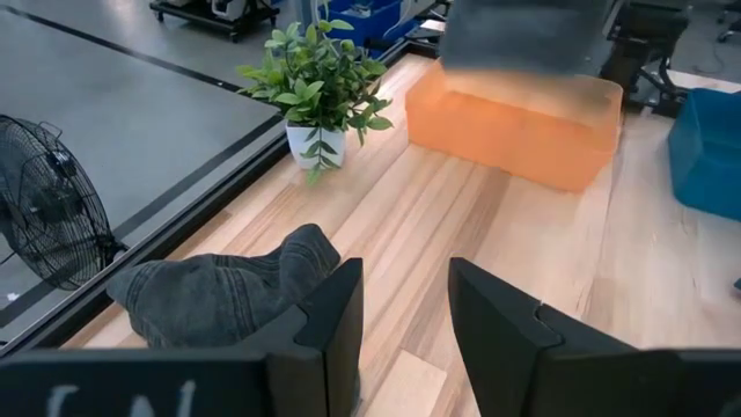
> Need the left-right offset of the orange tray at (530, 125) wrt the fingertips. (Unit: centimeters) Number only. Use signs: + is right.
16.5
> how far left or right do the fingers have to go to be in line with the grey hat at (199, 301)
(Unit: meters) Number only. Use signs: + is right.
-0.140
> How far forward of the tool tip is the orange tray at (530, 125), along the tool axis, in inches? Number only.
13.0
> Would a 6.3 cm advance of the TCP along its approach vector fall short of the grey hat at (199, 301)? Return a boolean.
true
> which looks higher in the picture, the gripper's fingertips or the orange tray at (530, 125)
the orange tray at (530, 125)
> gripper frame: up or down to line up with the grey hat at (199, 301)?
down
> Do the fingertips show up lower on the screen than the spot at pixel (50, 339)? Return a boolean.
false
